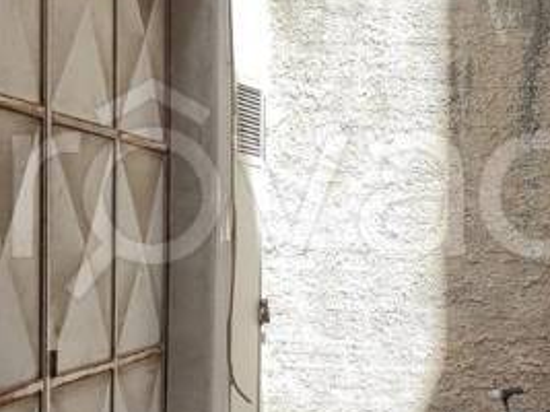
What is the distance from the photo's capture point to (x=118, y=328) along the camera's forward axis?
5955mm

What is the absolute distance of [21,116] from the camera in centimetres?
470

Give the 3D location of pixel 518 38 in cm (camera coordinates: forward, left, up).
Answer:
(803, -153, 105)

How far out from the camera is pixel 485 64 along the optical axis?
8.05 meters

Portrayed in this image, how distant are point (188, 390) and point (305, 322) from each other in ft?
5.03

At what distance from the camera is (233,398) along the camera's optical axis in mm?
7307

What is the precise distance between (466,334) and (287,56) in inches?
82.1

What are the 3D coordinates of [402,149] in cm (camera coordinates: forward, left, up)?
(812, -81, 36)

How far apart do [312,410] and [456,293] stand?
1.16 meters

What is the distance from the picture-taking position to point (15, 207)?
15.2ft

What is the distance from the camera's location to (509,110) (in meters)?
8.01

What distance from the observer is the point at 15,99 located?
4.61m

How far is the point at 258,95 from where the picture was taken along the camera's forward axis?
7.78 m

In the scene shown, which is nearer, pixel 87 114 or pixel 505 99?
pixel 87 114

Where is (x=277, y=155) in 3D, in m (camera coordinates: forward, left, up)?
(8.23, -0.02, 0.32)

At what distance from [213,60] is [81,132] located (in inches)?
63.9

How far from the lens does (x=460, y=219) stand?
807 cm

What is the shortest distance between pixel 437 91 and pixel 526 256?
117 cm

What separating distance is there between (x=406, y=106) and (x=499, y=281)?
1242 mm
